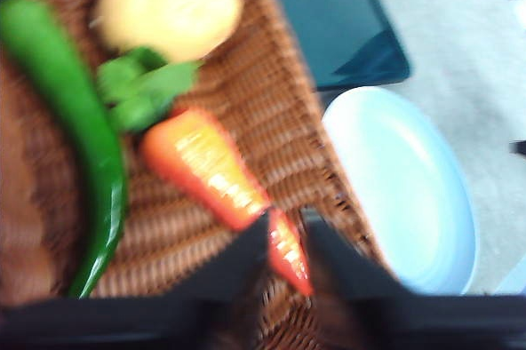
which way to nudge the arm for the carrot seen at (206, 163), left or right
left
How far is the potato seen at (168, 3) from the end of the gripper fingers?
around 162 millimeters
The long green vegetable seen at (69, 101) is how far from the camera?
around 204 millimeters
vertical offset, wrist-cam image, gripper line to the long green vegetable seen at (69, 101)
16 millimeters up
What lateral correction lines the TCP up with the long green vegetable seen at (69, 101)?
111 millimeters to the left
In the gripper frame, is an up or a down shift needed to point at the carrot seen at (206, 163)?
down
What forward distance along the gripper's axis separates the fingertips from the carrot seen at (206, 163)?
around 104 millimeters
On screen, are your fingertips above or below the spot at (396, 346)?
above
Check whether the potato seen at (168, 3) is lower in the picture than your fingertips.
no
